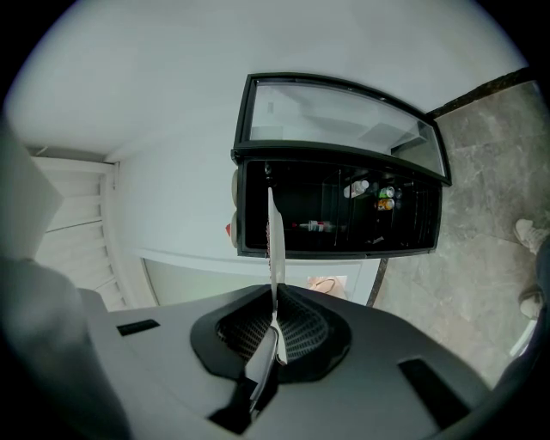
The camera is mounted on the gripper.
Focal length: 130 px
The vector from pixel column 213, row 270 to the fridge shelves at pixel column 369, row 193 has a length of 113.8 centimetres.
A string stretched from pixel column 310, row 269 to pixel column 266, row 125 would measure 86.8 centimetres.
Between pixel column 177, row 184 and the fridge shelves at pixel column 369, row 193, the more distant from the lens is pixel column 177, row 184.
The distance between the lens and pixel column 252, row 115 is 38.0 centimetres.
